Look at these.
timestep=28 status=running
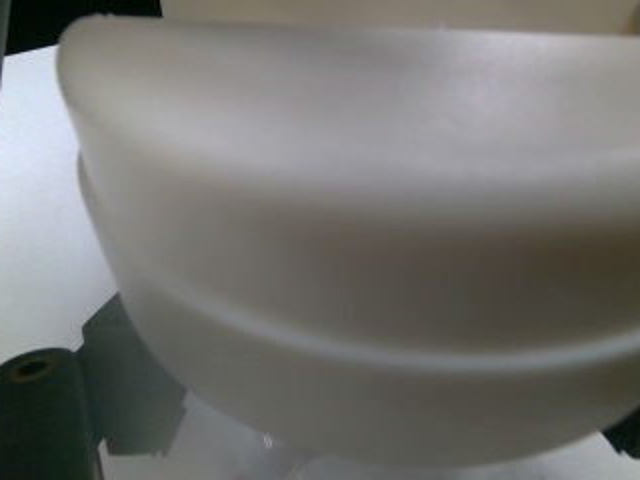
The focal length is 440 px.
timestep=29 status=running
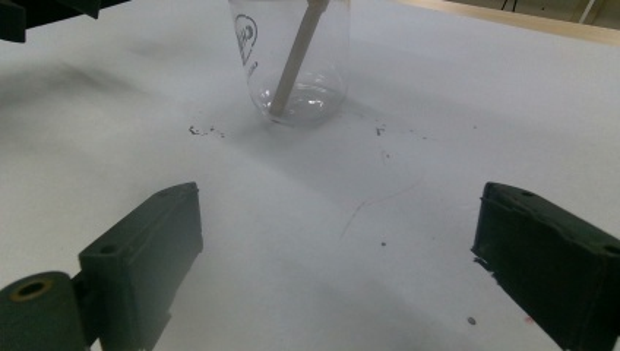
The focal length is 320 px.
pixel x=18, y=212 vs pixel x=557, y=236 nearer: pixel x=557, y=236
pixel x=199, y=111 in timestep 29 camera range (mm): 242
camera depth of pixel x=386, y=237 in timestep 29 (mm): 153
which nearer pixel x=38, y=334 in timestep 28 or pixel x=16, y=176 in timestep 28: pixel x=38, y=334 in timestep 28
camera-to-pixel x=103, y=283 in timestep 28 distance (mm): 172
